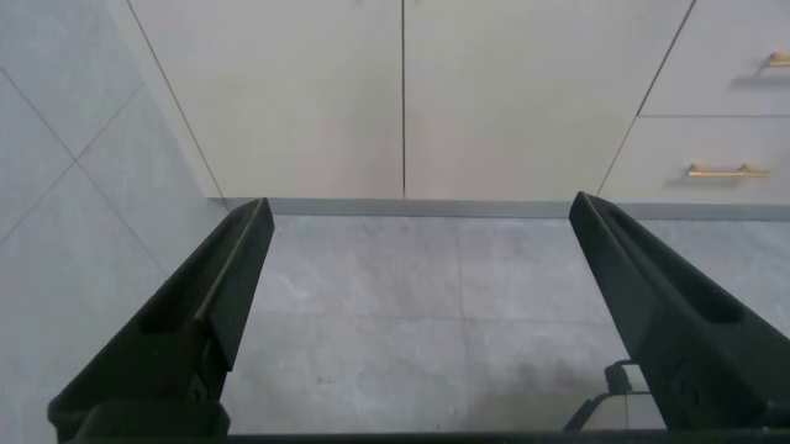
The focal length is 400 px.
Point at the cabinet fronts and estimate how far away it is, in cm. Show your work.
Position in the image: (495, 85)
Edge pixels: (405, 100), (641, 100)
Apparent span = 641 - 405 = 236 px
Actual span: about 42.2 cm
Depth = focal length * actual span / apparent span = 400 * 42.2 / 236 = 71.5 cm
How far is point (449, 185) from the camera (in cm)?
89.0
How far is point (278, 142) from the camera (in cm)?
80.7
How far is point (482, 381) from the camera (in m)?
0.782
